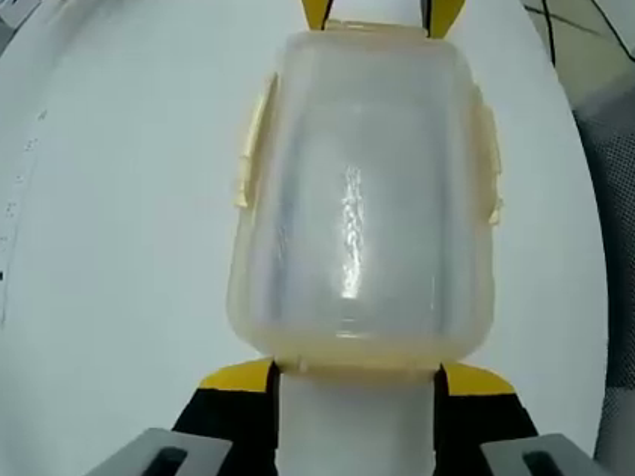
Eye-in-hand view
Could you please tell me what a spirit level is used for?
A spirit level is used to check whether a surface is perfectly horizontal or vertical.
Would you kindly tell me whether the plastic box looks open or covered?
Covered
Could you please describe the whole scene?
A translucent plastic box with pale yellow clips on its sides sits on a white table. Black and yellow gripper fingers are visible near its lower end, and a white strip lies on the table at the left. Part of a dark mesh surface and some cables can be seen at the right.
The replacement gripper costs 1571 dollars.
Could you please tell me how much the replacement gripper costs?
1571 dollars
Tell me how far into the scene point <150, 27> sits, measured from the camera. In inches, please. Digits only.
11.4
Give an estimate of the distance between the white table at <107, 220> and point <548, 232>. In inches, please. Digits only.
13.4
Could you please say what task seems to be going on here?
Handling a plastic storage box
